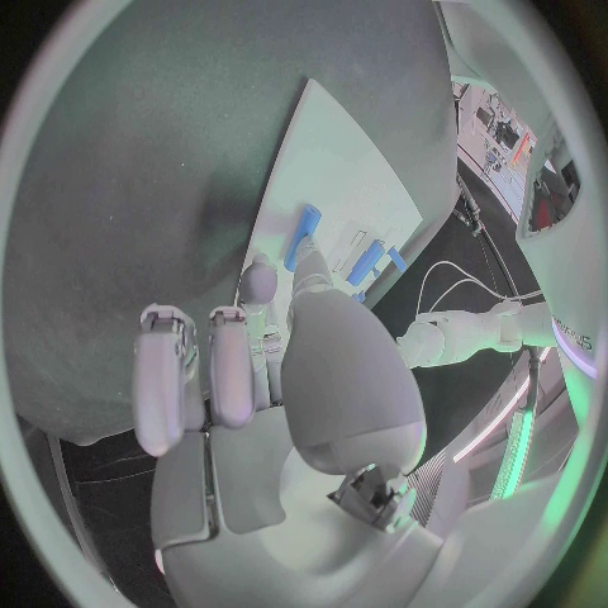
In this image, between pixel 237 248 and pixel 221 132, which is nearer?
pixel 221 132

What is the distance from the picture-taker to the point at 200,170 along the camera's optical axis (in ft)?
0.229

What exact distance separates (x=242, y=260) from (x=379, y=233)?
202 mm

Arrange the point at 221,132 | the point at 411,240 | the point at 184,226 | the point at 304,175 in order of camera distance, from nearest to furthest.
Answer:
the point at 221,132, the point at 184,226, the point at 304,175, the point at 411,240

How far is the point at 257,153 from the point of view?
0.082m

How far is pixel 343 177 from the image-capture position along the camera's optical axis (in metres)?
0.127

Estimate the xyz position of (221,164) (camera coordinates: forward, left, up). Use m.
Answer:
(0.074, 0.040, 0.059)

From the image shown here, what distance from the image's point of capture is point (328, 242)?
17.9 cm

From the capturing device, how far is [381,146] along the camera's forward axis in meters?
0.120

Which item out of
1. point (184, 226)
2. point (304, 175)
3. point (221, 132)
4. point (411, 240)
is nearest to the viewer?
point (221, 132)

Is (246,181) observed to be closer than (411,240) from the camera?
Yes

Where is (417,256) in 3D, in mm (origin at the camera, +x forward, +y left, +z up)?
(608, -509, 159)

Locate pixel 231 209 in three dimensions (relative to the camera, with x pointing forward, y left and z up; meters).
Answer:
(0.098, 0.042, 0.048)

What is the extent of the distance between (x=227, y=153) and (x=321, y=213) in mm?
81

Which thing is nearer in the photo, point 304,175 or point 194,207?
point 194,207

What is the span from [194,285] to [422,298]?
0.829 meters

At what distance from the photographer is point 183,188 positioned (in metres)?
0.070

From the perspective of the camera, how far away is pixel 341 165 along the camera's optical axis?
11.6cm

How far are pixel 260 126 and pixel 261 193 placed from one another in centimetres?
3.6

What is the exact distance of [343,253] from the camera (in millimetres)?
198

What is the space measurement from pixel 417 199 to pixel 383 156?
0.530 feet

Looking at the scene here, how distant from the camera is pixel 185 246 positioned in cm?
9.4

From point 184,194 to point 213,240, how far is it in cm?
3.5
